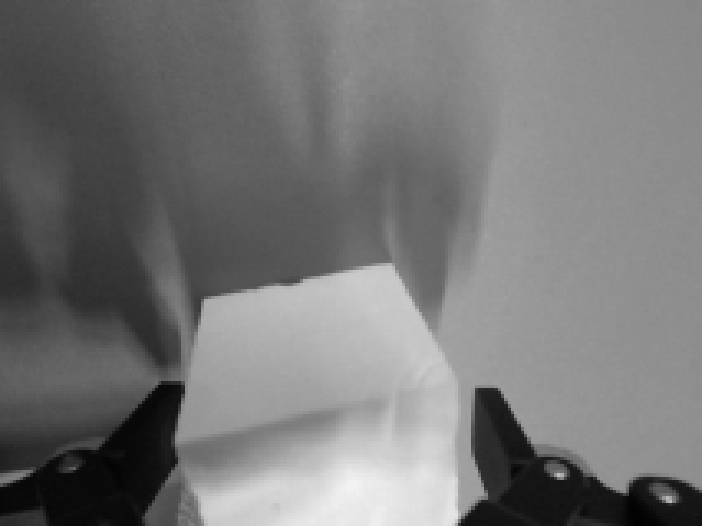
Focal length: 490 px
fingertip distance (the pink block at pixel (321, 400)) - 65 mm
